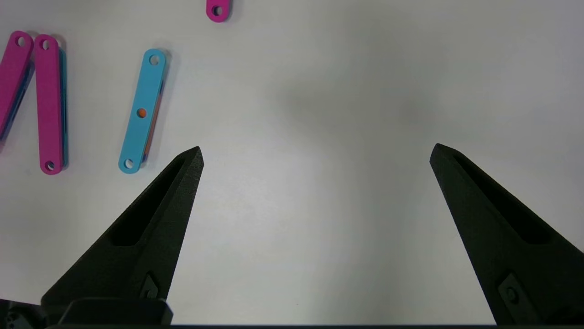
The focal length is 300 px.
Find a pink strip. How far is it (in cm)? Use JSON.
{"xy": [47, 67], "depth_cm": 27.2}
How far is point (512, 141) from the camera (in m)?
0.29
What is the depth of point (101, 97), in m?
0.29
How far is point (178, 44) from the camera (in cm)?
28.0
